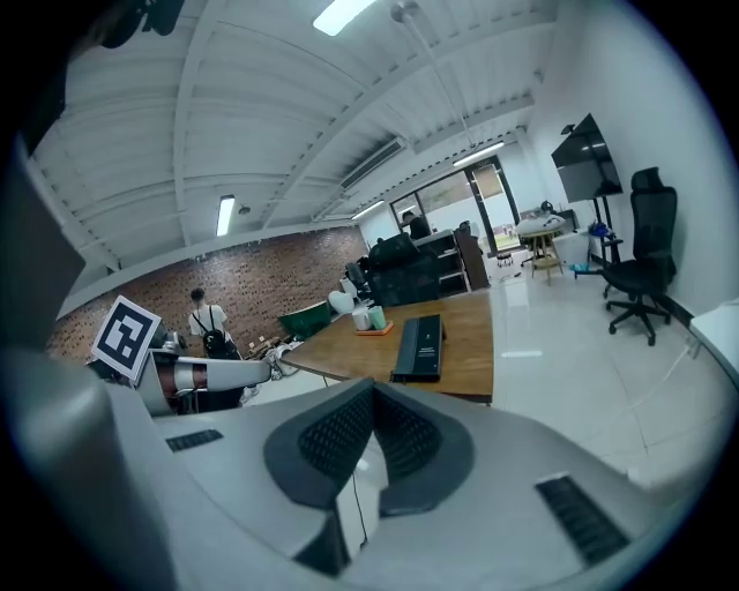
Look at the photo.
Query: distance camera the telephone at pixel (419, 345)
Result: 0.45 metres
Query: Need to know if the surface at (239, 158) is further from the camera than the surface at (288, 303).
Result: no
Query: What is the true 3D distance from the telephone at pixel (419, 345) to the surface at (288, 303)?
Result: 3.88 metres
Query: Depth estimate for the surface at (516, 193), please.
Result: 2.91 metres
Query: Between the surface at (453, 158) and the surface at (383, 191), which is nearer the lens?
Result: the surface at (453, 158)
Query: distance the surface at (476, 284) and the surface at (516, 193)
Result: 3.01 metres
Query: Depth estimate for the surface at (476, 284), please.
Result: 2.04 metres
